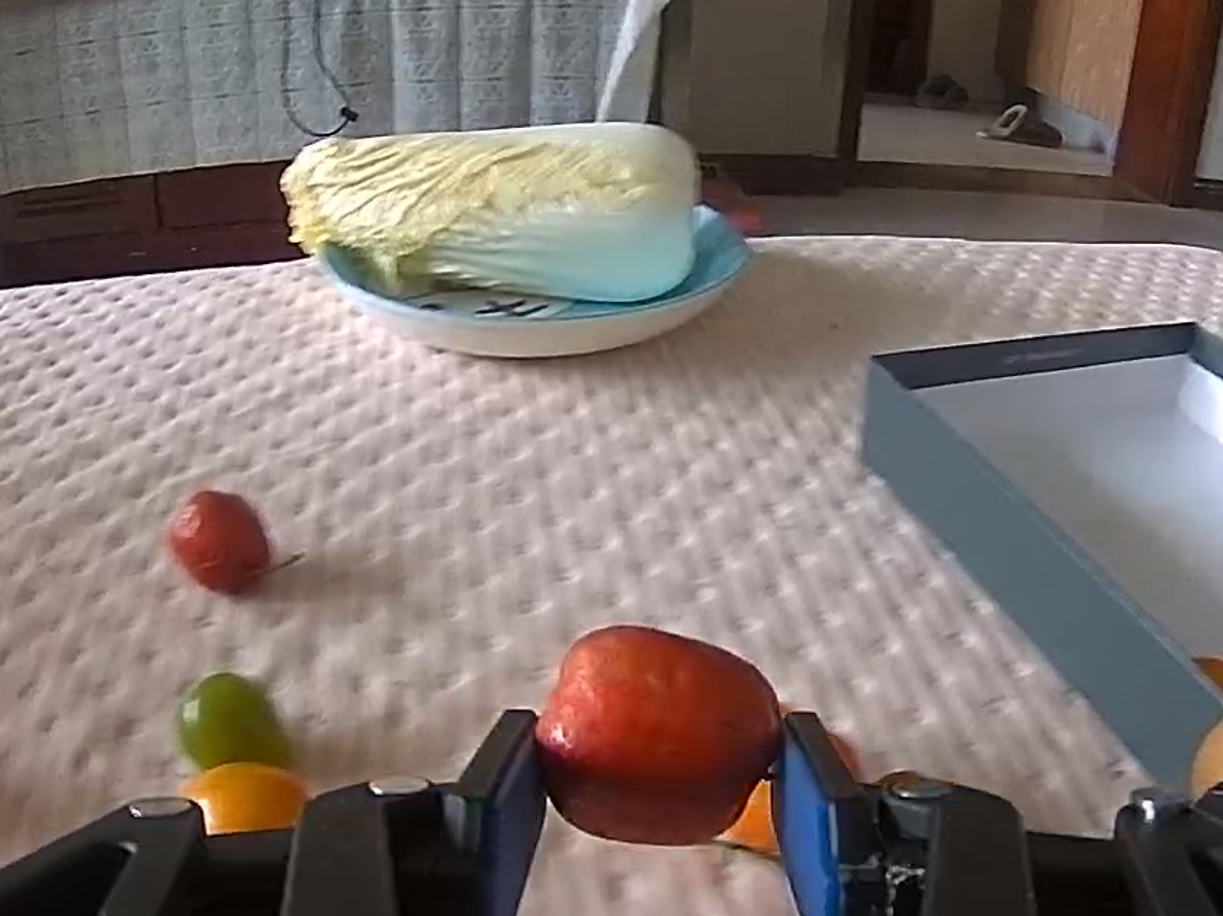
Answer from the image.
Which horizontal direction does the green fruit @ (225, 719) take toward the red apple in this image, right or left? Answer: right
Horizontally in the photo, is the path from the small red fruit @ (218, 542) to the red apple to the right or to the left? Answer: right
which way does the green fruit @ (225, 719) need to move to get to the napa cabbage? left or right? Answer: right
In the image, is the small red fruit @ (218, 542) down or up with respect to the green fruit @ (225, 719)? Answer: up
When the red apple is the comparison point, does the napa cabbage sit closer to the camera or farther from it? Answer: farther
